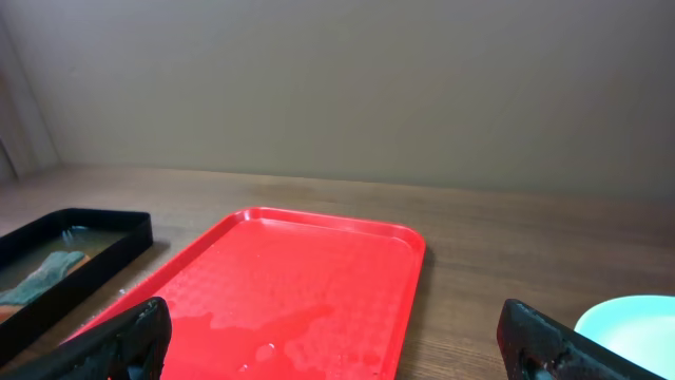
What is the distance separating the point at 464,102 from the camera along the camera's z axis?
0.55 metres

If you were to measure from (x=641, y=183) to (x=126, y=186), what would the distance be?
0.94 metres

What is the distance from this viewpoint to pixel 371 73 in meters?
0.57

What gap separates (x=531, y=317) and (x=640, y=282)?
0.40m

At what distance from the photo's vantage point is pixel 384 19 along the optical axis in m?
0.54

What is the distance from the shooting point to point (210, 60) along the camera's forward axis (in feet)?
2.13

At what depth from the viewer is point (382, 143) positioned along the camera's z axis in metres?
0.62

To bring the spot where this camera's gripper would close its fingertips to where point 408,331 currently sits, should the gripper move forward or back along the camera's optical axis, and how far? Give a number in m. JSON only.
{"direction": "forward", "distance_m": 0.229}

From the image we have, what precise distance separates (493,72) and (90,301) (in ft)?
2.05

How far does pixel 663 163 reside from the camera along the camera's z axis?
50.5 centimetres

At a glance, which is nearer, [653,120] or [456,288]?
[456,288]

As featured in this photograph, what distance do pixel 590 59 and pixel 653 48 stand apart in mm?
70

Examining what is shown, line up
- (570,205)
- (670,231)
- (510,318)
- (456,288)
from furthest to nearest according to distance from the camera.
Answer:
1. (570,205)
2. (670,231)
3. (456,288)
4. (510,318)

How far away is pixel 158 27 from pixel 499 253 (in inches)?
27.73

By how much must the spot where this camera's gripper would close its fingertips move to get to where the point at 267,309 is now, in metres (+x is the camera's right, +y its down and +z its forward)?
(-0.070, 0.093, 0.265)

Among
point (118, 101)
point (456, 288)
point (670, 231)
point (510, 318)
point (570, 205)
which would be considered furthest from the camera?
point (118, 101)

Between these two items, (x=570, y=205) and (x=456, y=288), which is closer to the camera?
(x=456, y=288)

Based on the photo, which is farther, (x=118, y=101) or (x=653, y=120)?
(x=118, y=101)

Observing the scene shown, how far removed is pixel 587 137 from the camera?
52.1 cm

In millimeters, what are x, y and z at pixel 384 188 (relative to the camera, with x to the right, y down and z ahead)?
(91, -1, 624)

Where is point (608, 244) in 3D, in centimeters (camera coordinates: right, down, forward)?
(34.6, 7.0, 42.8)

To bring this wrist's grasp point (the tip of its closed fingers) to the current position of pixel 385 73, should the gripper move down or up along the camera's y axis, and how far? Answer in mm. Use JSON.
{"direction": "up", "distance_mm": 227}

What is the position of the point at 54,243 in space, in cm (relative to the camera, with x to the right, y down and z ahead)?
(-41.9, 8.2, 50.6)

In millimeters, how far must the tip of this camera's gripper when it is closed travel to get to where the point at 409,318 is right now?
273

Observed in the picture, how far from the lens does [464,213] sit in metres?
0.52

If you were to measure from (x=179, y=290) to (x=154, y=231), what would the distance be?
0.571 feet

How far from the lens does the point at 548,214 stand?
50.1cm
